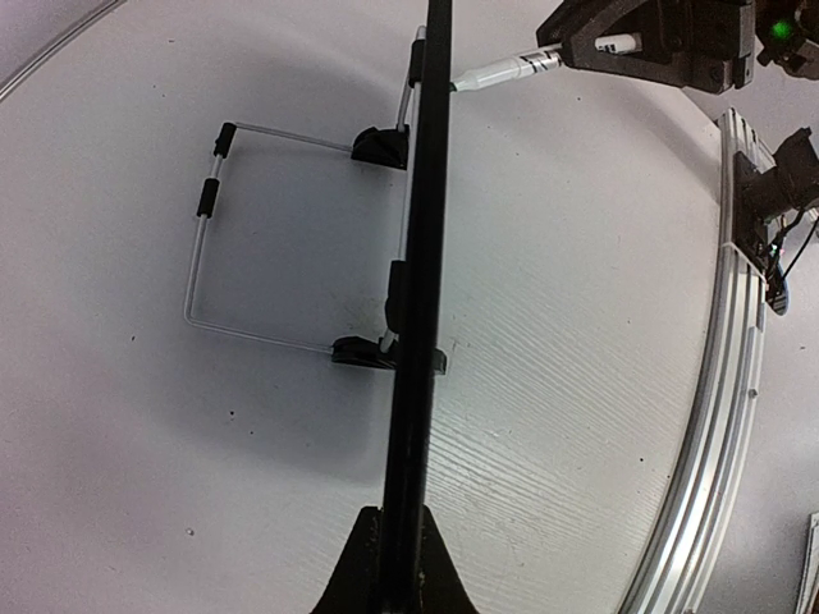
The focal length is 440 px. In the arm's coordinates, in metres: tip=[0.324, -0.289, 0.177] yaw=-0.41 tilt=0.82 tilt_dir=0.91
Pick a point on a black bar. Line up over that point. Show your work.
Black bar: pixel (405, 485)
Spot straight below the gripper: (326, 475)
Gap right in the image ≈ -0.009 m, after correcting for the viewing angle (in raw pixels, the point is right of the landing spot)
Gap up in the image ≈ 0.011 m, after correcting for the viewing angle (in raw pixels, the point is below the landing spot)
Image right, in the arm's axes = (cos(yaw), sin(yaw)) = (cos(-0.41), sin(-0.41)) = (0.917, -0.399)
Image up, in the arm's axes = (-sin(yaw), cos(yaw)) = (0.399, 0.917)
Move = gap right × image right + gap up × image up = -0.009 × (0.917, -0.399) + 0.011 × (0.399, 0.917) = (-0.004, 0.014) m
Goal = tip + move = (0.324, -0.289) + (-0.004, 0.014) = (0.320, -0.275) m
Length of the move = √((-0.004)² + 0.014²) = 0.015 m
Lined up before moving (within 0.02 m)? 0.015 < 0.02, so yes
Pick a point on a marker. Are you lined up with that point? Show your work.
Marker: pixel (539, 60)
Spot straight below the gripper: (326, 475)
Gap right in the image ≈ 0.054 m
Gap up in the image ≈ 0.155 m
Image right, in the arm's axes = (cos(yaw), sin(yaw)) = (cos(-0.41), sin(-0.41)) = (0.917, -0.399)
Image up, in the arm's axes = (-sin(yaw), cos(yaw)) = (0.399, 0.917)
Move = gap right × image right + gap up × image up = 0.054 × (0.917, -0.399) + 0.155 × (0.399, 0.917) = (0.111, 0.121) m
Goal = tip + move = (0.324, -0.289) + (0.111, 0.121) = (0.435, -0.168) m
Length of the move = √(0.111² + 0.121²) = 0.164 m
Lined up (within 0.02 m)? 0.164 ≥ 0.02, so no
